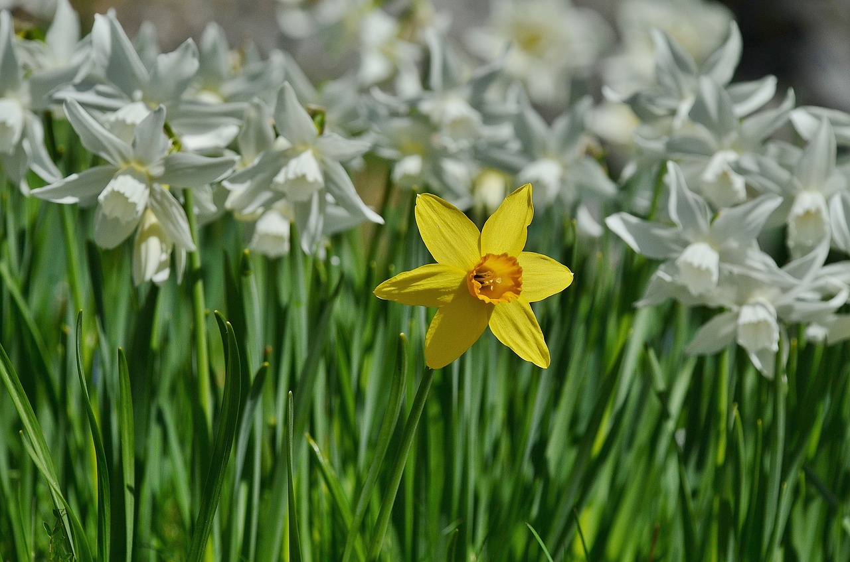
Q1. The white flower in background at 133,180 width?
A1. Approximately 7.0 cm.

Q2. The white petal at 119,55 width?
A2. Approximately 1.3 cm.

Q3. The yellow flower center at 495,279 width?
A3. Approximately 1.8 cm.

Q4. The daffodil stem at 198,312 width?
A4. Approximately 0.5 cm.

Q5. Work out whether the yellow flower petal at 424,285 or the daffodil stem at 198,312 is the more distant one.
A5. The daffodil stem is further.

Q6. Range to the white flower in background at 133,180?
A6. Looks like 37.9 cm.

